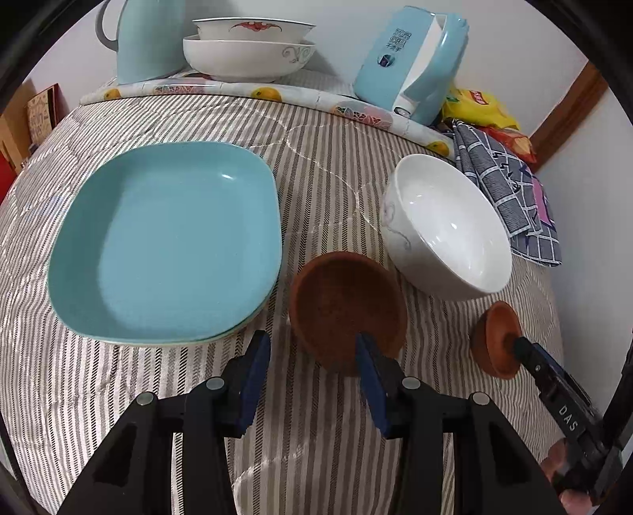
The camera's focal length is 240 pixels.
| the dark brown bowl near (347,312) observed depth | 150 millimetres. |
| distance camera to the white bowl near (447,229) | 197 millimetres. |
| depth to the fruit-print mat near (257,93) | 231 millimetres. |
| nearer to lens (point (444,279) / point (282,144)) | Point (444,279). |
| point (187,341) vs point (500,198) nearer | Point (187,341). |
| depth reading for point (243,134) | 209 millimetres. |
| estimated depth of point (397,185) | 139 millimetres. |
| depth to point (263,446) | 114 millimetres. |
